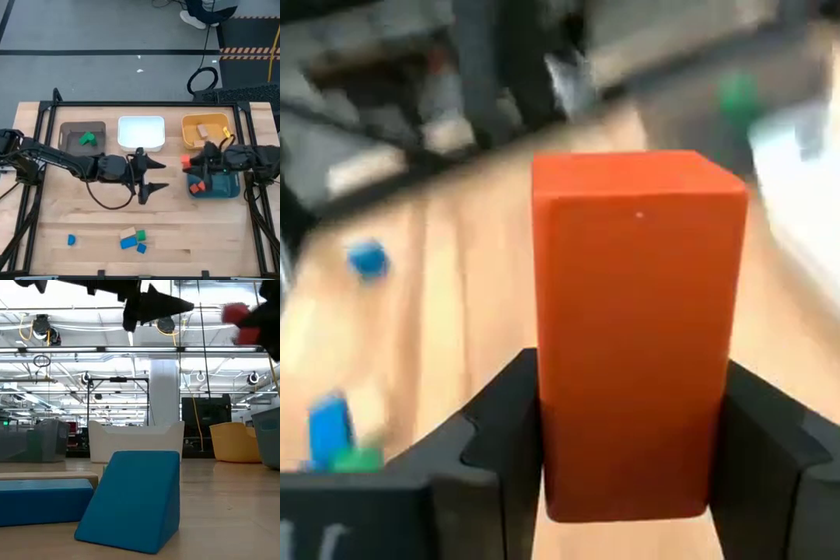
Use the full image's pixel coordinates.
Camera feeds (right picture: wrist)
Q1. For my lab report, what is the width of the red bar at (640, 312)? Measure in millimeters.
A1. around 28 mm

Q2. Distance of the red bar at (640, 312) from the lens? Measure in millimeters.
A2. around 71 mm

